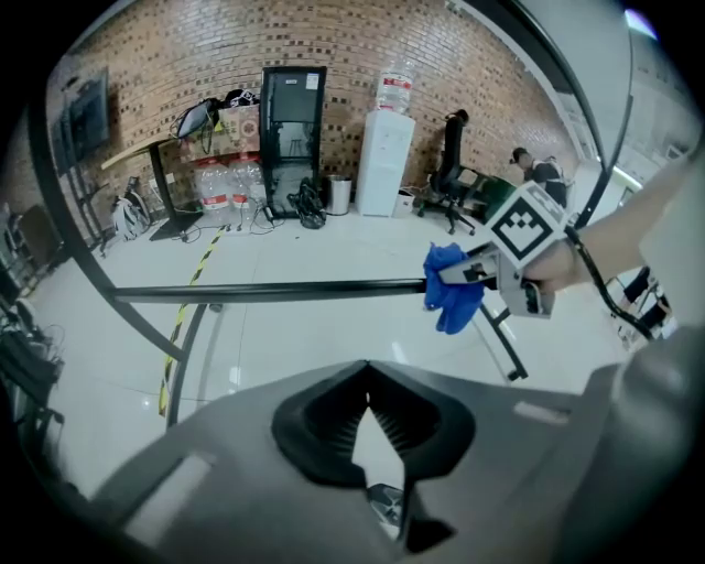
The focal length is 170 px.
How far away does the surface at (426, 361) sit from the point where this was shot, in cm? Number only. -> 52.5
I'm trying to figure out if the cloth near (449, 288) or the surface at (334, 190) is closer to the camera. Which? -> cloth near (449, 288)
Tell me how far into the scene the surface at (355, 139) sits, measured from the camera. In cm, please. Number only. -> 110.8
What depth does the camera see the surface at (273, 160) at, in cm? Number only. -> 79.4
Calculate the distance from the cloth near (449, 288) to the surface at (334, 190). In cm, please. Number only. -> 113.9
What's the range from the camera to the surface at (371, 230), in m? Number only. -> 1.119
